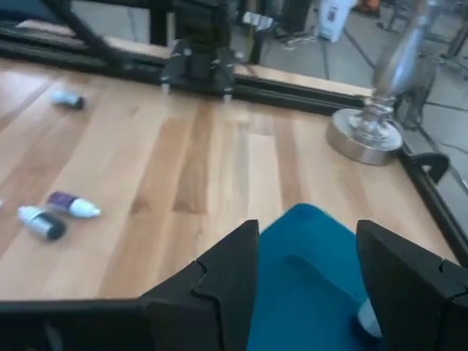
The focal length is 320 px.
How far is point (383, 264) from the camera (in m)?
0.08
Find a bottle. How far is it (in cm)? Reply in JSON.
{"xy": [63, 201], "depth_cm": 31.3}
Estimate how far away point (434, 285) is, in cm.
6.3
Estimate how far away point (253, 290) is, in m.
0.09
